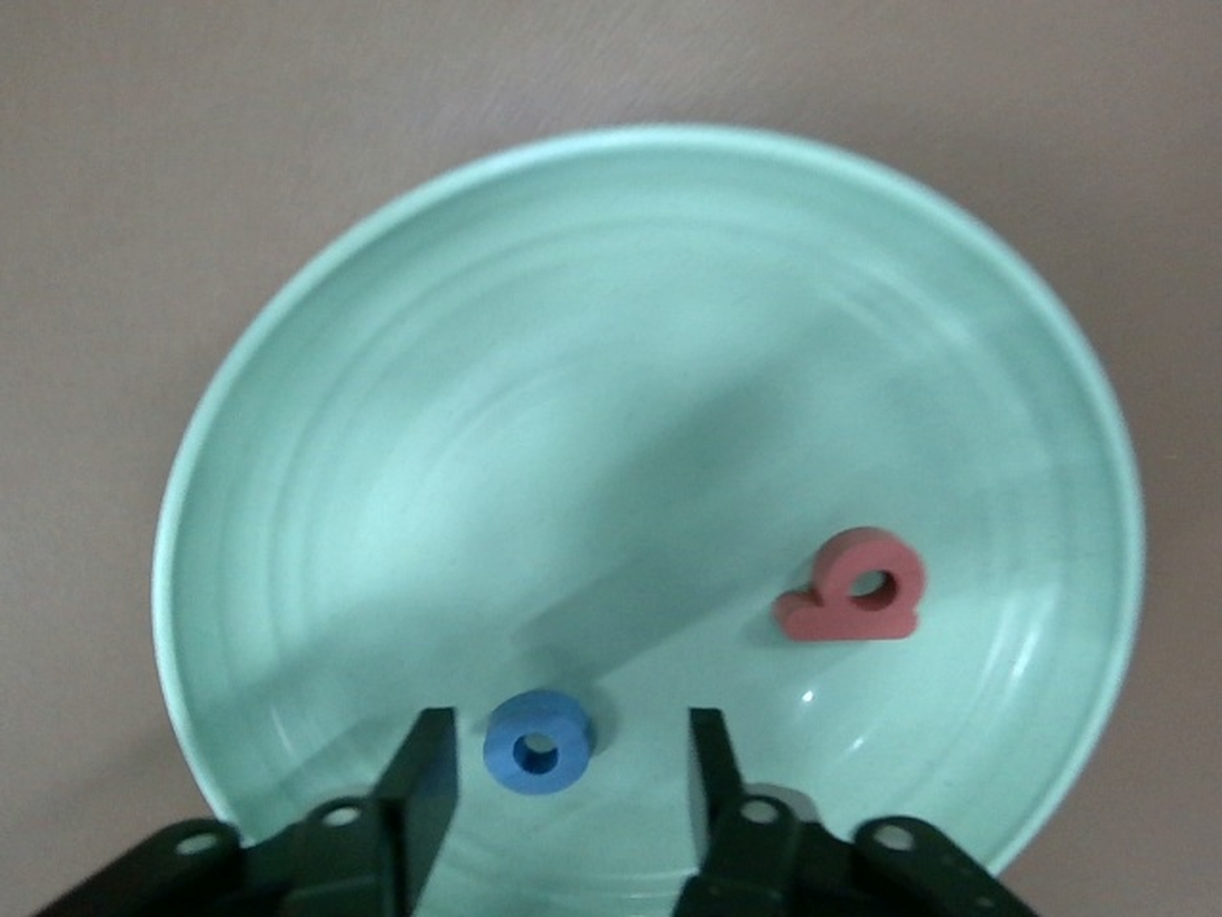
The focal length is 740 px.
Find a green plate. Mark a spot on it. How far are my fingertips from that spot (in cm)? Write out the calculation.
Where the fingertips would meet: pixel (570, 746), depth: about 16.4 cm
Green plate: pixel (480, 365), depth: about 15.1 cm
Ahead = object depth - fingertip depth = 15.1 - 16.4 = -1.3 cm
Right of the fingertips: about -1.7 cm
Down from the fingertips: about -8.3 cm
Straight-line distance = sqrt(ahead^2 + right^2 + down^2) = sqrt((-1.3)^2 + (-1.7)^2 + (-8.3)^2) = 8.6 cm
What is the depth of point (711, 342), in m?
0.153
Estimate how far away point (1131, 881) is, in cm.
20.8
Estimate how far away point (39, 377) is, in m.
0.151
